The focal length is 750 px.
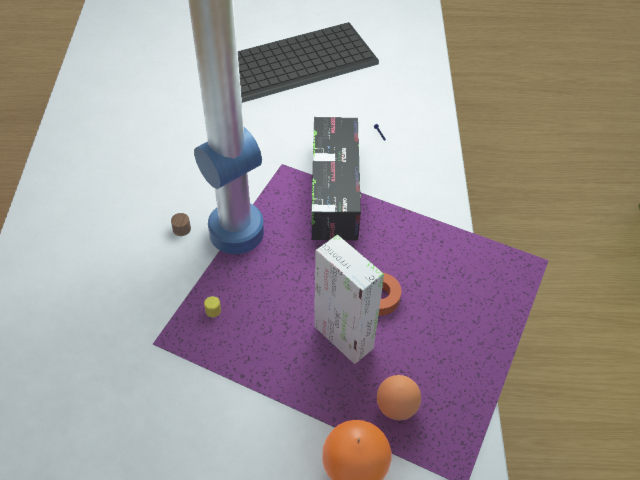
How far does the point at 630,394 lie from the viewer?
5.776 ft

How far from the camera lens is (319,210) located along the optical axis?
109.7cm

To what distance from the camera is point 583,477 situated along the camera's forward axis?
1.63m

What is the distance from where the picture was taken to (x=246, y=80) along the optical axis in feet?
4.46

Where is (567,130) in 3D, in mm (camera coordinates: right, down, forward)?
(770, -341, 2320)

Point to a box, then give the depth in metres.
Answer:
(335, 179), 1.136 metres

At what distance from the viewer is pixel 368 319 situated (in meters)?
0.95

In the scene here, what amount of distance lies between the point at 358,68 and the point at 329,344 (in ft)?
1.96

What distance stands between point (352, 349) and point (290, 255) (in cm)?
20.4

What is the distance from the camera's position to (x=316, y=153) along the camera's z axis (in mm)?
1170

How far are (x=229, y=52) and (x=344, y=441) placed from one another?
472mm

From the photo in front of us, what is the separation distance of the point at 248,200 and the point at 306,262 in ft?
0.43

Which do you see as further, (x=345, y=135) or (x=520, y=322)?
(x=345, y=135)

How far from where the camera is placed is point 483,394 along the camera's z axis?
39.03 inches

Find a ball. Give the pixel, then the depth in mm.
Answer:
(398,397), 928 mm

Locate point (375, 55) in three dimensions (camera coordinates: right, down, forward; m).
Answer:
(0.105, -0.350, 1.416)

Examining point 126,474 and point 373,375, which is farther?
point 373,375

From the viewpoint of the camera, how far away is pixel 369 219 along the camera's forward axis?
1177 mm

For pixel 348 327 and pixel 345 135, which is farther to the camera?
pixel 345 135
